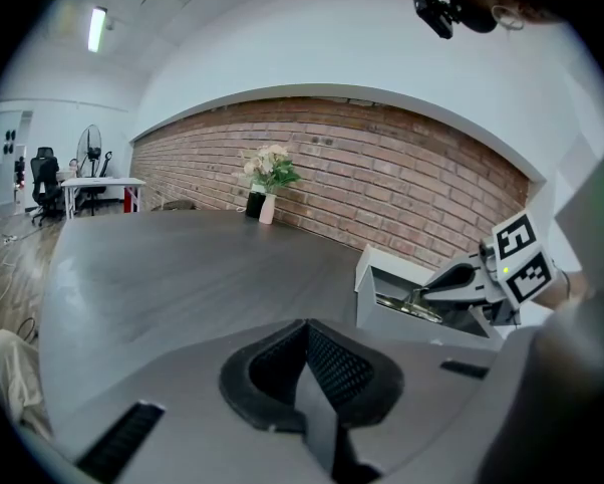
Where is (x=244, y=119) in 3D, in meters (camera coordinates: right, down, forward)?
(-0.372, -0.786, 0.788)

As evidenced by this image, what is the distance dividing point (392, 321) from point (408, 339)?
0.042 meters

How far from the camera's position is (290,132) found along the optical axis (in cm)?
69.7

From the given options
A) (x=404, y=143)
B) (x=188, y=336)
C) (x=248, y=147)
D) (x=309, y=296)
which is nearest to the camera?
(x=188, y=336)

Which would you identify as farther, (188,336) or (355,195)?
(355,195)

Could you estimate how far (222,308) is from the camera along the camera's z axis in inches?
6.66

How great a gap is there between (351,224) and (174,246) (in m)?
0.641

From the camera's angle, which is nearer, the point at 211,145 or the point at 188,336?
the point at 188,336

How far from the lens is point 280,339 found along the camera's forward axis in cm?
7.9

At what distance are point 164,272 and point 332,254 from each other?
44.7 centimetres

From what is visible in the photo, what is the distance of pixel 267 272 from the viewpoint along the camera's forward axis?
0.285m

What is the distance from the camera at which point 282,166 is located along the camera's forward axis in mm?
571

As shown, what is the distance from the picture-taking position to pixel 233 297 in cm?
19.5

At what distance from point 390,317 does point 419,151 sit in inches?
27.88

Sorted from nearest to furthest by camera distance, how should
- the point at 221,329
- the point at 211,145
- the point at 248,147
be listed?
the point at 221,329 → the point at 248,147 → the point at 211,145

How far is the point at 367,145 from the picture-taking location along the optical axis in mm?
576

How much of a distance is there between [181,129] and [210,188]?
3.043ft

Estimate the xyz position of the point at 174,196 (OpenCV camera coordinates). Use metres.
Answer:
(-1.268, -0.454, 1.214)

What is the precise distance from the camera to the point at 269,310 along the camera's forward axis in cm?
19.2

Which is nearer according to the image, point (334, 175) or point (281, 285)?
point (281, 285)

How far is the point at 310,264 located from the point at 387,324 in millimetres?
235

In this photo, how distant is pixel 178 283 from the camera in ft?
0.582

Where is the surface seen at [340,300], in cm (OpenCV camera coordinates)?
(7.0, 10.6, 25.9)
